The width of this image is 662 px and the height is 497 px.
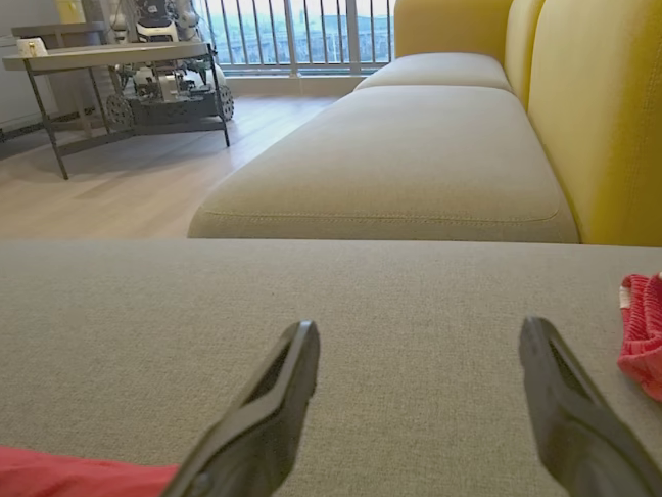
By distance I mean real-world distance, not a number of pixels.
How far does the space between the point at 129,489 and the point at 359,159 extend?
27.26 inches

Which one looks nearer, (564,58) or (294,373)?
(294,373)

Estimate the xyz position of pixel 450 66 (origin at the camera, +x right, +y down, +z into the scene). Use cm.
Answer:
(49.0, -74.3, 207.9)

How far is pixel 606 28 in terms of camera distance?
2.160ft

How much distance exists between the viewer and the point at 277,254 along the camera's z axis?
490 millimetres

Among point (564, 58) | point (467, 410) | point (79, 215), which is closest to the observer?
point (467, 410)

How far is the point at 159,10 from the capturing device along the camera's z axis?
2.947 meters

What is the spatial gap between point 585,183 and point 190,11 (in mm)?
2938

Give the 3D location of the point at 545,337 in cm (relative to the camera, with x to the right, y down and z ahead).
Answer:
(4.2, 1.7, 9.3)

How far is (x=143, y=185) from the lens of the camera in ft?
6.897

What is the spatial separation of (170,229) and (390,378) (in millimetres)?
1485

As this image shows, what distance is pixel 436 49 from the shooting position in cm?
281.5

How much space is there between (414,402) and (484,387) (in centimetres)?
4.3

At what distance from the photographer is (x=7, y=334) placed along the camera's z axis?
392mm

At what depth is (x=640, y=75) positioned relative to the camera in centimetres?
53.1

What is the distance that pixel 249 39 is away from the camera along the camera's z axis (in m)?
4.264

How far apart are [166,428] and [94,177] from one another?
2.185m

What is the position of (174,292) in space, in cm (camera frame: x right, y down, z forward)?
(-12.3, 3.7, 42.4)

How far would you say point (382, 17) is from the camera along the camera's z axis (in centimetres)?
391.9

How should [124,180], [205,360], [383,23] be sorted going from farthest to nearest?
1. [383,23]
2. [124,180]
3. [205,360]

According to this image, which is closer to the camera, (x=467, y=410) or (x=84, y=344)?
(x=467, y=410)

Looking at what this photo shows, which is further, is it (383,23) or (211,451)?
(383,23)

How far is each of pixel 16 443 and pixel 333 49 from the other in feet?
13.672
